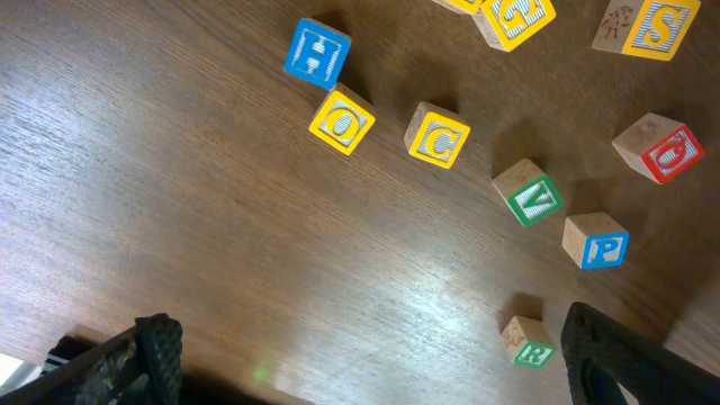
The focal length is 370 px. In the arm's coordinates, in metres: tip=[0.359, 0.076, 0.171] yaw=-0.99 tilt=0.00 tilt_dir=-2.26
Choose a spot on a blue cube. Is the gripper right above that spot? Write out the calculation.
Blue cube: at (321, 44)
Where the gripper would land: (360, 138)
Offset right in the picture ~ -0.022 m
Offset up in the picture ~ 0.062 m
Picture right, in the arm's axes = (cos(yaw), sin(yaw)) = (cos(-0.99), sin(-0.99)) = (0.549, -0.836)
Picture up, in the arm's axes = (-sin(yaw), cos(yaw)) = (0.836, 0.549)
Move = offset right * picture right + offset up * picture up = -0.022 * (0.549, -0.836) + 0.062 * (0.836, 0.549) = (0.040, 0.052) m
Target = tip + move = (0.359, 0.076) + (0.040, 0.052) = (0.399, 0.128) m
Distance to move = sqrt(0.040**2 + 0.052**2) = 0.066 m
Lined up (within 0.02 m)? 0.066 >= 0.02, so no
